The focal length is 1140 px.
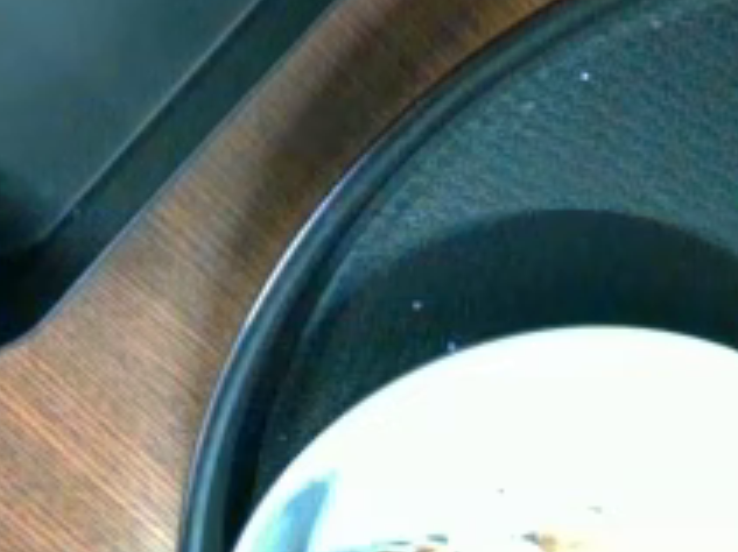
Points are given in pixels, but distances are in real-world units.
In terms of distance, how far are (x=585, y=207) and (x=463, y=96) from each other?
0.147 ft

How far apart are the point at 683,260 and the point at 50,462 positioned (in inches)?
6.71

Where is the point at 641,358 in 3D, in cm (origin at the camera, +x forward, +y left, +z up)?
(27.8, -6.8, -2.0)

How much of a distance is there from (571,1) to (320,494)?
13.4 cm

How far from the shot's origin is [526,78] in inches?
10.52

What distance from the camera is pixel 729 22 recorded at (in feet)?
0.868

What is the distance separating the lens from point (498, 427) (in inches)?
11.27

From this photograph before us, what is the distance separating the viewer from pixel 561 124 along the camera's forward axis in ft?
0.898

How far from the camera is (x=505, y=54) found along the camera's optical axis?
261 mm

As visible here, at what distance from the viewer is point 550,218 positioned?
0.283 m

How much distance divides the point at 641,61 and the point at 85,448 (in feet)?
0.563

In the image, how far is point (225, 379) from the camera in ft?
0.930

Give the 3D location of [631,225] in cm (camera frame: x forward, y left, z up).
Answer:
(28.5, -6.7, 1.3)

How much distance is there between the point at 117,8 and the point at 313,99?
0.049 metres

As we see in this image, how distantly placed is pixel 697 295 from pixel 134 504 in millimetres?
157

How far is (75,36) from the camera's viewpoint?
0.868ft

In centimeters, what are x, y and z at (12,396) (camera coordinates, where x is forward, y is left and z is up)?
(30.0, 8.7, -2.9)

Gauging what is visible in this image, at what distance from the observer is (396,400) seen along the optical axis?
279 mm
